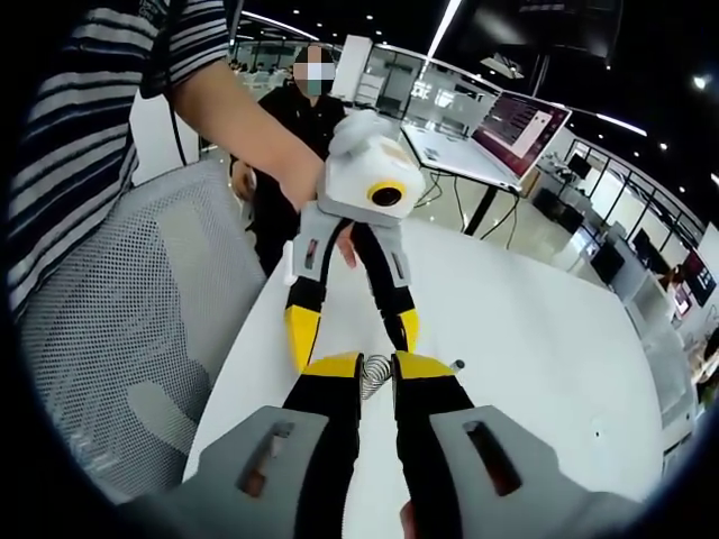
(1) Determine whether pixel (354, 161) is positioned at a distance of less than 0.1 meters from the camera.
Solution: no
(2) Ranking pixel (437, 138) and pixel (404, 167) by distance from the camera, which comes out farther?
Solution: pixel (437, 138)
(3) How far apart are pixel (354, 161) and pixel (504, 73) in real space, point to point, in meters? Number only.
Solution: 5.643
